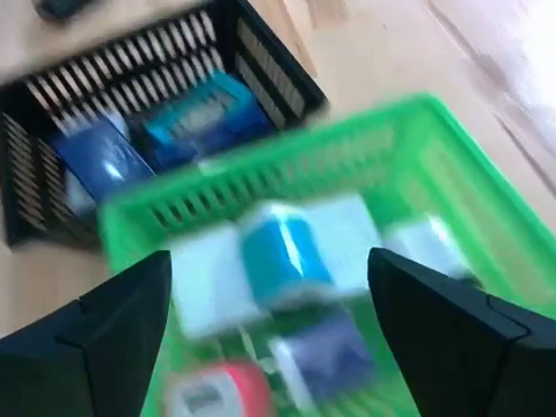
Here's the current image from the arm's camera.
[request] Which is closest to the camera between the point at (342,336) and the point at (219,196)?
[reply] The point at (342,336) sits closer.
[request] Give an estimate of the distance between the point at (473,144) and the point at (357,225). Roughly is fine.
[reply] ~56 mm
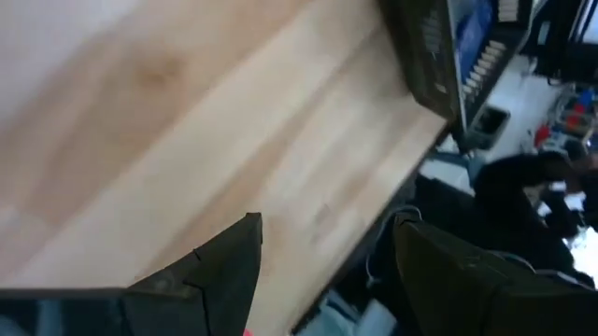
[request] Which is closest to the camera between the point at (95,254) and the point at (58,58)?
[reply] The point at (58,58) sits closer.
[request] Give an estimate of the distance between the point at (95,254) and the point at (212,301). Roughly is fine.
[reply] ~97 mm
